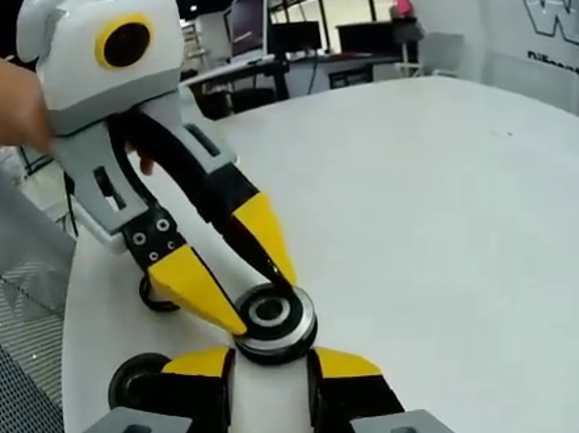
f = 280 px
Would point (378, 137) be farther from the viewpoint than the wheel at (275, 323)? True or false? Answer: True.
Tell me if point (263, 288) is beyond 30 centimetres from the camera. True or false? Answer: False.
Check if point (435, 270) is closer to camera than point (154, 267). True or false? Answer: False.
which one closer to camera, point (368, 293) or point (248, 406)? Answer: Point (248, 406).
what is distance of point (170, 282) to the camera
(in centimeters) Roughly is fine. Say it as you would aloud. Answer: Ten centimetres.
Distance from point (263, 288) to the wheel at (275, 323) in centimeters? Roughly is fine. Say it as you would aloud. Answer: Two centimetres.
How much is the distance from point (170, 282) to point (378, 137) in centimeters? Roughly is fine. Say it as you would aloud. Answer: Thirty-two centimetres.
